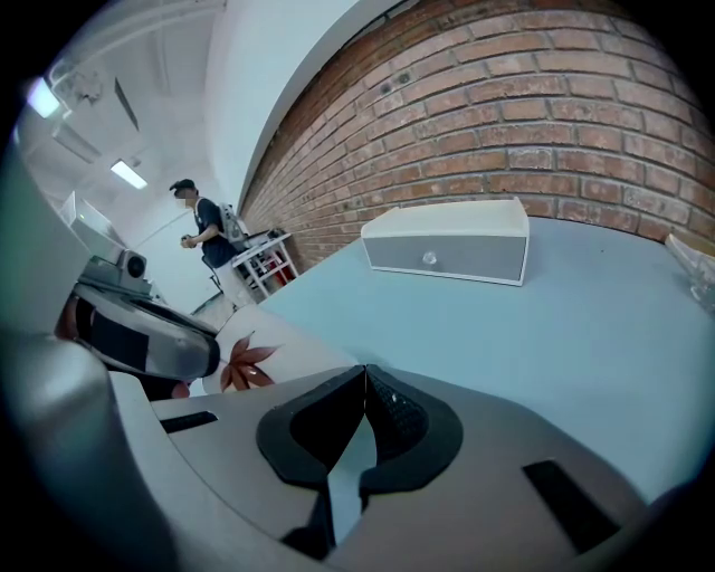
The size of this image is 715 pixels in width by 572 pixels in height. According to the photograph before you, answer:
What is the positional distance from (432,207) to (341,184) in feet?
1.880

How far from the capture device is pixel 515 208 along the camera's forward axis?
6.79 inches

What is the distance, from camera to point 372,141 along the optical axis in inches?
18.88

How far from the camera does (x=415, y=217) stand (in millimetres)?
270

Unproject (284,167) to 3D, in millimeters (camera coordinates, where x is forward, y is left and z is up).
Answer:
(925, 530, 782)

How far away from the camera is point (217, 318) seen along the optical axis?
228.0 centimetres

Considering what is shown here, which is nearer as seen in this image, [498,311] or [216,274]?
[498,311]

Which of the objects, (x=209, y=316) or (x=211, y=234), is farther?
(x=209, y=316)

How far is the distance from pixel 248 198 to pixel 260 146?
1474 mm

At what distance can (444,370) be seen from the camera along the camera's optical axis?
5.06 inches

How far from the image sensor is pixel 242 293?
1.436 m

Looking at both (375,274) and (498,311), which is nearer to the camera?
(498,311)

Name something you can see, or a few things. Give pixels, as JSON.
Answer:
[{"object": "leaf-printed cup wall", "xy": [269, 356]}, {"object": "person", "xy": [203, 238]}]

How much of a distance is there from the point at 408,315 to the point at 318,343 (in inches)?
4.62

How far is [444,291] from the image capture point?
210mm

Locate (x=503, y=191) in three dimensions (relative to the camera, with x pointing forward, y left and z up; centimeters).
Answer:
(32.2, -35.0, 23.6)

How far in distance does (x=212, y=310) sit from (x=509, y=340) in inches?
161.50

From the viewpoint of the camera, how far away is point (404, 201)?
21.51 inches
